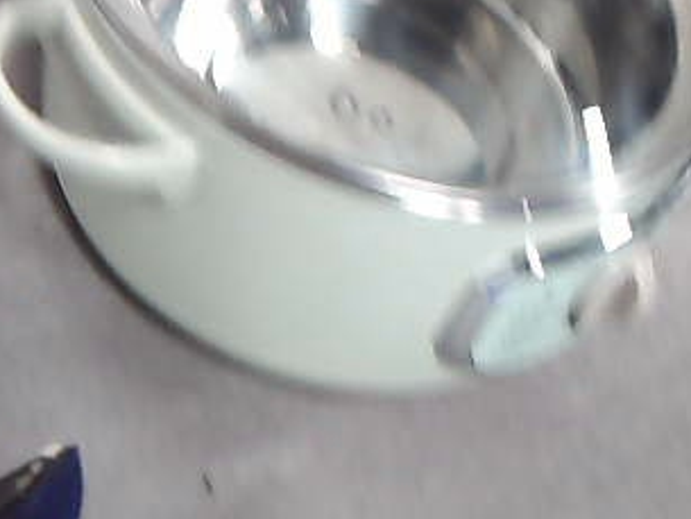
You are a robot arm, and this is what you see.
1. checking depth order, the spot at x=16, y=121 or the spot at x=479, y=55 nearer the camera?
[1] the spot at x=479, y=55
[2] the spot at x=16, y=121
2
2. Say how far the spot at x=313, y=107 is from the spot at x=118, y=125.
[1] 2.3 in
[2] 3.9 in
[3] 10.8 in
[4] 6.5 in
4
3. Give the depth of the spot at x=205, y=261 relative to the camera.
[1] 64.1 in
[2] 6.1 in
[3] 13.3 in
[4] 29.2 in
3
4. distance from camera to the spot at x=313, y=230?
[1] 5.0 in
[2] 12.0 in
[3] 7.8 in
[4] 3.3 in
2
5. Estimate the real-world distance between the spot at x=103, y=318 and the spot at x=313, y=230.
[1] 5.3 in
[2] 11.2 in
1
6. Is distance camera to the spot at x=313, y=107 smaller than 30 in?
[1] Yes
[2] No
1
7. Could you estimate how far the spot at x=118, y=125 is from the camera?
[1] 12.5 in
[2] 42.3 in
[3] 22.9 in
1
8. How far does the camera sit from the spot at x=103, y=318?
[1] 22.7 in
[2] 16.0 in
2
